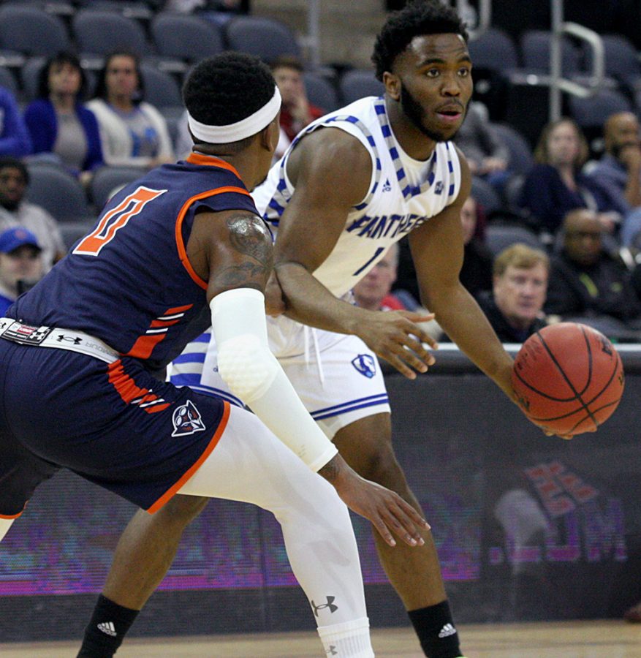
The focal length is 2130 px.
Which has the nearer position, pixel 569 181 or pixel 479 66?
pixel 569 181

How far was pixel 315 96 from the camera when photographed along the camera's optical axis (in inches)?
598

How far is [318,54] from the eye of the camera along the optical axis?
1929 cm

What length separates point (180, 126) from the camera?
44.1ft

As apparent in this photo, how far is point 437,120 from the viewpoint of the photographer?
588 centimetres

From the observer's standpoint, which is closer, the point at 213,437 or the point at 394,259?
the point at 213,437

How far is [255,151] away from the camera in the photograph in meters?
5.03

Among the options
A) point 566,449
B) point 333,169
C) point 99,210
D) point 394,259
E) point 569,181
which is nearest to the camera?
point 333,169

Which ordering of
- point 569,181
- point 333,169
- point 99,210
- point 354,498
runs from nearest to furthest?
point 354,498 < point 333,169 < point 99,210 < point 569,181

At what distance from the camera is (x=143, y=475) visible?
15.8 ft

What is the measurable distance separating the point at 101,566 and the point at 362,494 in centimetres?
307

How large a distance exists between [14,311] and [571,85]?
13218 millimetres

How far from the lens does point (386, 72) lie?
6.19 m

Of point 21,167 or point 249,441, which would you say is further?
point 21,167

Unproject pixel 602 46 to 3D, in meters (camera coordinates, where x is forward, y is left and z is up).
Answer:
(18.91, -2.50, 2.50)

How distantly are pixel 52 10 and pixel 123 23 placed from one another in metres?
0.55

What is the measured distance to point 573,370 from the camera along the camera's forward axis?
588 cm

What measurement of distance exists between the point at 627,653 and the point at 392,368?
4.76ft

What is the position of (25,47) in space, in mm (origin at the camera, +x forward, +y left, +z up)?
(14911, 2058, 1964)

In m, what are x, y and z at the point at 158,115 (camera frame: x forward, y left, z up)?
(13.60, 1.03, 1.36)

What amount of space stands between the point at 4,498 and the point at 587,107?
13327 millimetres

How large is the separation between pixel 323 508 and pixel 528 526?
127 inches

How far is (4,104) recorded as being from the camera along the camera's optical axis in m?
12.1
